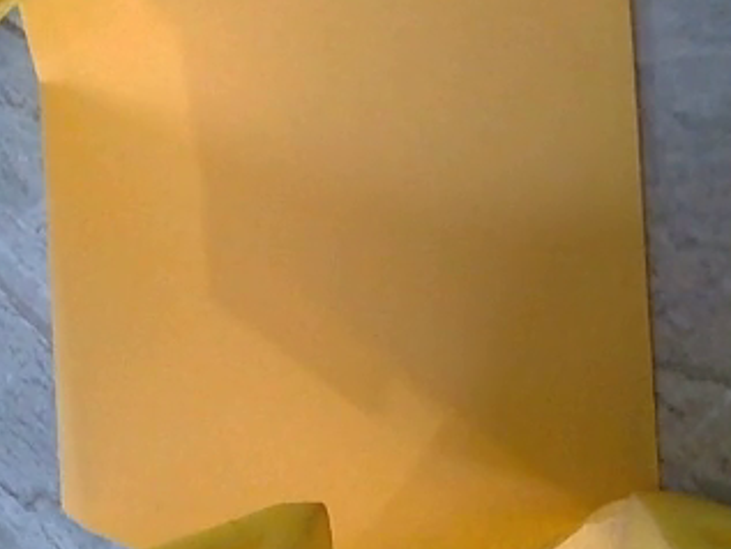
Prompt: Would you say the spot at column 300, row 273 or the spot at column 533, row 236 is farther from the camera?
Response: The spot at column 300, row 273

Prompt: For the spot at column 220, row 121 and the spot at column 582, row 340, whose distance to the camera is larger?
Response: The spot at column 220, row 121

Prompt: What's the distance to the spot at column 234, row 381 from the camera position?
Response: Approx. 13.2 cm

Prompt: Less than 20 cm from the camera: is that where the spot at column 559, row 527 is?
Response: Yes

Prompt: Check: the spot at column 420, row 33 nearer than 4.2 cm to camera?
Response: No

